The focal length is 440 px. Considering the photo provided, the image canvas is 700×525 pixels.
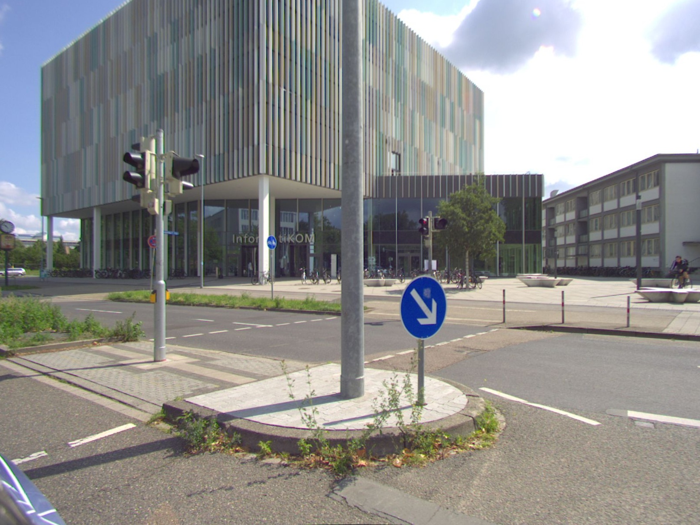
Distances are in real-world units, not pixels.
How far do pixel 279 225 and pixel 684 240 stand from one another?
39063 millimetres

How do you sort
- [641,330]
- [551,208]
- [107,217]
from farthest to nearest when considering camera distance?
1. [551,208]
2. [107,217]
3. [641,330]

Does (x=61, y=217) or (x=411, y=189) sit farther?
(x=61, y=217)

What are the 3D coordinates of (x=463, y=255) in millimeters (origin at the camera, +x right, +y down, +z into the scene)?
(6434, -375, 24545)

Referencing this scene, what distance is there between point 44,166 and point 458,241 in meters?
60.6

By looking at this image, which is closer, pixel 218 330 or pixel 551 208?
pixel 218 330

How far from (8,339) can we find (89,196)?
49.9 meters

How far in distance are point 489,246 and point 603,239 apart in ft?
114

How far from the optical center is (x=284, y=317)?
15.7m

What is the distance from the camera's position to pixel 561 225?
63680mm

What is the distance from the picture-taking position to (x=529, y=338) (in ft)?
33.9

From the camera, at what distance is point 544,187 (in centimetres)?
4320

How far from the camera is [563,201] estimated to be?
2418 inches

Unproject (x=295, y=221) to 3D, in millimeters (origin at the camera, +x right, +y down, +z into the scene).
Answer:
(-5559, -4088, 44573)

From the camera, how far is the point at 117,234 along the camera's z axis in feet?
189

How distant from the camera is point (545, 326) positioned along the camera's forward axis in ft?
39.7

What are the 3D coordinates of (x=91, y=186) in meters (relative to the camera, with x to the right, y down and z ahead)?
(-29.68, -8.48, 50.58)

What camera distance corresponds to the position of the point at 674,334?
10.2m

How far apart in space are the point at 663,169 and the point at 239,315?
42788mm

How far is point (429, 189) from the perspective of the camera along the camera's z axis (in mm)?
43847

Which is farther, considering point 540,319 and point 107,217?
point 107,217

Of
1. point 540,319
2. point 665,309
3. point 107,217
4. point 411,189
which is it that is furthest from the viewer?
point 107,217

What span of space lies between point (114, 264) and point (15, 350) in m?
55.8
